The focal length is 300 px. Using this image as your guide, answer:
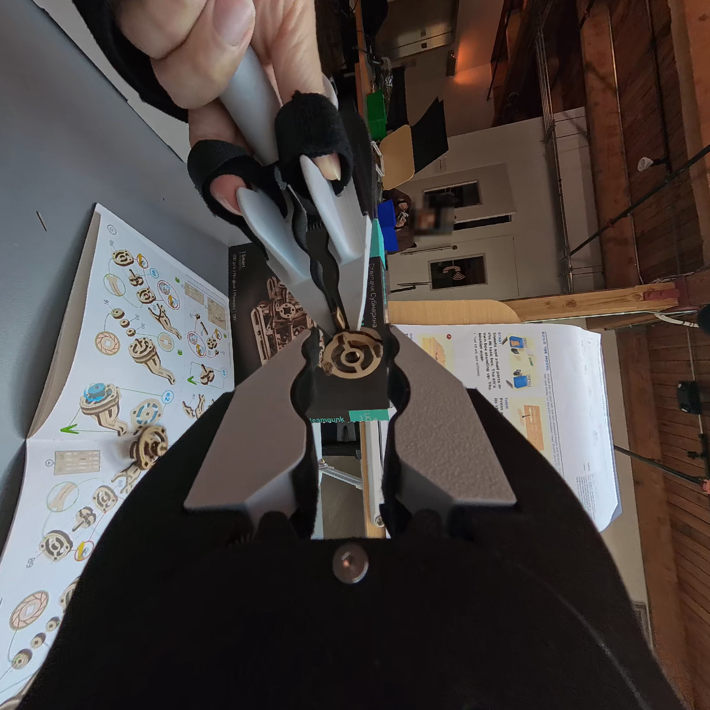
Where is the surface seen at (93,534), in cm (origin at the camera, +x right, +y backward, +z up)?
(-15.5, -17.7, -10.6)

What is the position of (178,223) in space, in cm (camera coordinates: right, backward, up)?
(-15.9, -26.9, 11.9)

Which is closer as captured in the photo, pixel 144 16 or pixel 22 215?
pixel 144 16

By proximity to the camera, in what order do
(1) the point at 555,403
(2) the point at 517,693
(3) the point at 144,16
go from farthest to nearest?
(1) the point at 555,403 → (3) the point at 144,16 → (2) the point at 517,693

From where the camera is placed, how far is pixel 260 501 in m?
0.06

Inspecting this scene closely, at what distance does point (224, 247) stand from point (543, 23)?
6.45m

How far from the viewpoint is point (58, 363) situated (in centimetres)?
16.7

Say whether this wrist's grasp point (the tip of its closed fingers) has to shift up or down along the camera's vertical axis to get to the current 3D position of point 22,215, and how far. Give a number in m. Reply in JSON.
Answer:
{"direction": "up", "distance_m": 0.062}

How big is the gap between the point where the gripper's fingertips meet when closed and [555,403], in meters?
0.38

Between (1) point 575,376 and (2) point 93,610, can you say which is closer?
(2) point 93,610

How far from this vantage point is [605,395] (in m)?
0.50

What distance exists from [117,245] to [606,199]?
4.91 metres

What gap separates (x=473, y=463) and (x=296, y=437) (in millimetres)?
45

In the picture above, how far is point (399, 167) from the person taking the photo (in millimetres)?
1900

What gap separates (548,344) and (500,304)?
0.09 m

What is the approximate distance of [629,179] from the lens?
345.3 centimetres

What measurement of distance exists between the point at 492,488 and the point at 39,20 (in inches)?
13.16

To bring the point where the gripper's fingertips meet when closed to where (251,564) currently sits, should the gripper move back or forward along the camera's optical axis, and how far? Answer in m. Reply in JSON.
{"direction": "back", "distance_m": 0.103}

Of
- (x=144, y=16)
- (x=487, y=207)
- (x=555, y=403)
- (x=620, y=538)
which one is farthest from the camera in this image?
(x=487, y=207)

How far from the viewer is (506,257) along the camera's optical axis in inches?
170.38

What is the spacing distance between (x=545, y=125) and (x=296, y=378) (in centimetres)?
577.0

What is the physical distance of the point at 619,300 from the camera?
2.35 m

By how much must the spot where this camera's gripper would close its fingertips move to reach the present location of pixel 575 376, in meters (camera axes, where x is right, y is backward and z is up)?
(0.314, -0.269, -0.044)

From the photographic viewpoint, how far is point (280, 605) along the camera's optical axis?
1.78 inches

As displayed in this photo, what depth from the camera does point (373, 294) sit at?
288mm

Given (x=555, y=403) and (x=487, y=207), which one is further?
(x=487, y=207)

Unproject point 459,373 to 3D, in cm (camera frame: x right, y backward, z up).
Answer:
(13.8, -39.4, -2.4)
